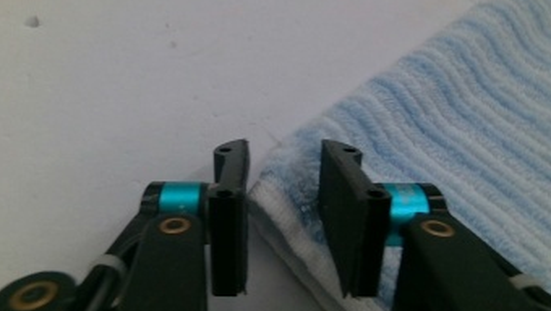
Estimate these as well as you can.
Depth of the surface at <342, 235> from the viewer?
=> 7.9 centimetres
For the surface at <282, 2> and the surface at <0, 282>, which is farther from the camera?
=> the surface at <282, 2>
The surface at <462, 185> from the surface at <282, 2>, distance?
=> 11.4 centimetres
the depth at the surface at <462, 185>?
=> 10.8 centimetres
